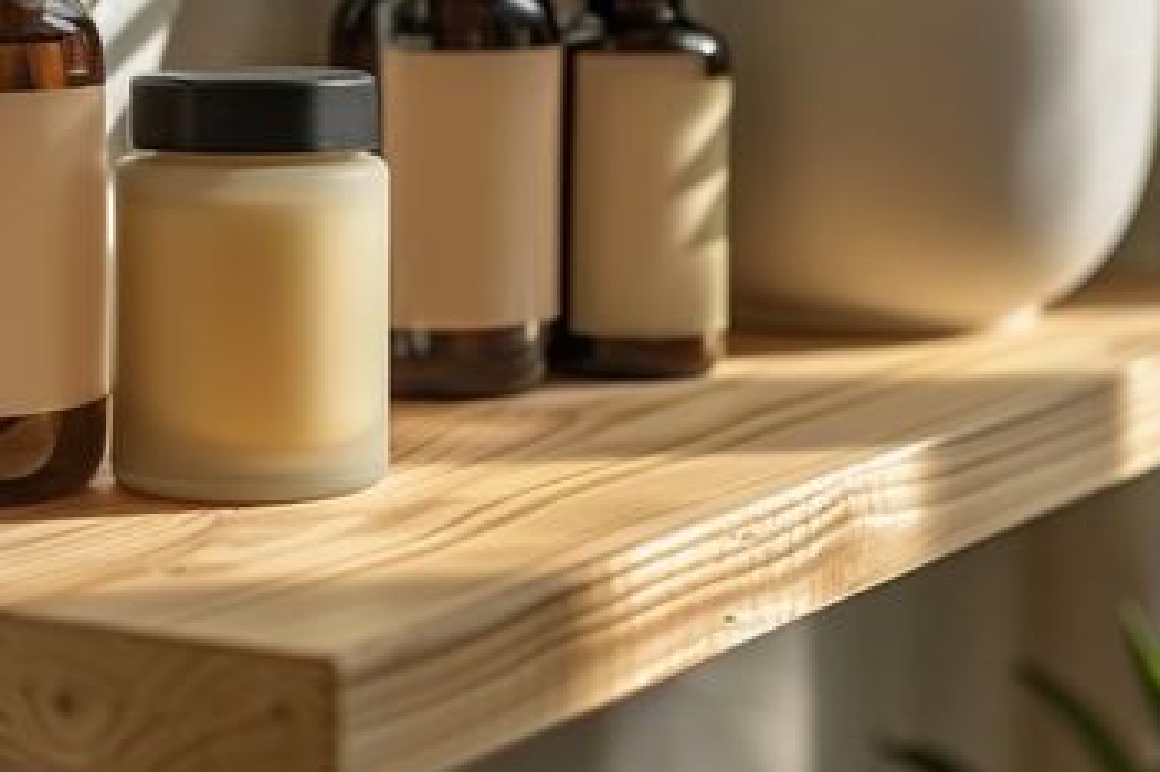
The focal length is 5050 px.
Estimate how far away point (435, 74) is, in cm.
127.7
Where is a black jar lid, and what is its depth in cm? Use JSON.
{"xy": [256, 110], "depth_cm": 113.5}
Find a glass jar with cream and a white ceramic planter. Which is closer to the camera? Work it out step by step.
Glass jar with cream: pixel (253, 286), depth ≈ 113.1 cm
White ceramic planter: pixel (936, 107), depth ≈ 136.3 cm
Compare the depths: 113.1 < 136.3
Closer to the camera: glass jar with cream
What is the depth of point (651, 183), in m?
1.31
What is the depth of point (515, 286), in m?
1.28
